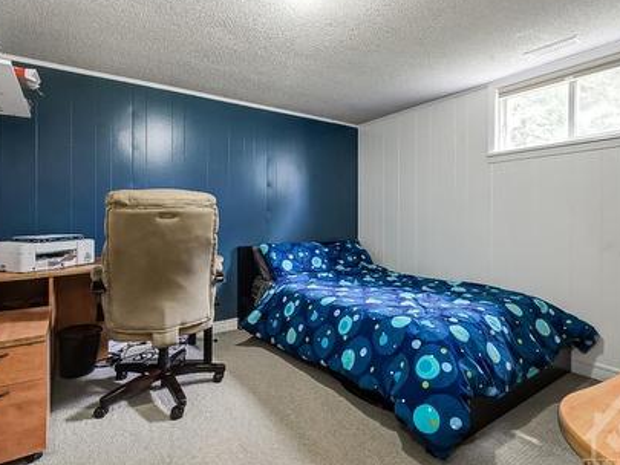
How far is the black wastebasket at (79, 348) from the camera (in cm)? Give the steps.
Edge pixels: (79, 324), (79, 377)
True size ≈ 33.6 cm
Apparent size = 377 - 324 = 53 px
Focal length ≈ 360 px
Depth = focal length · true size / apparent size = 360 · 33.6 / 53 = 228.2 cm
